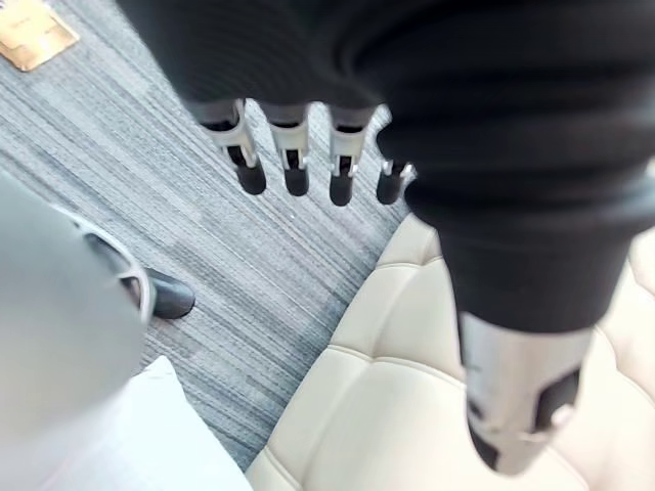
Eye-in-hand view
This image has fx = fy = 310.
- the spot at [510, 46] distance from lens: 4 cm
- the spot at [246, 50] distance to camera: 6 cm
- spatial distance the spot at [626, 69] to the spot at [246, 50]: 6 cm
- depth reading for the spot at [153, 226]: 51 cm
